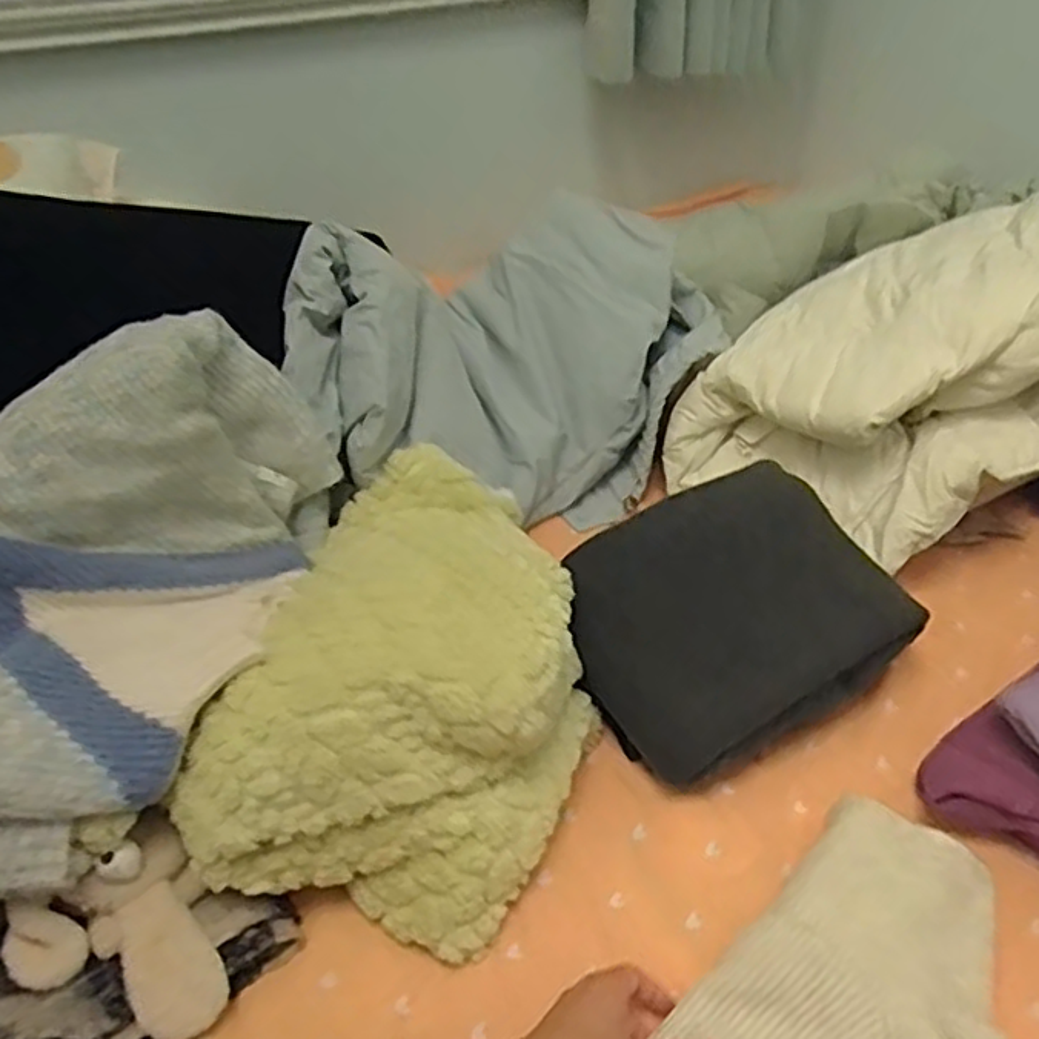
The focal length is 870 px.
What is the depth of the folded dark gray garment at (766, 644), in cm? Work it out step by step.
Endpoints: (588, 695), (857, 545)
True size ≈ 23.9 cm
Apparent size = √((857 − 588)² + (695 − 545)²) = 308 px
Depth = focal length × true size ÷ apparent size = 870 × 23.9 ÷ 308 = 67.5 cm
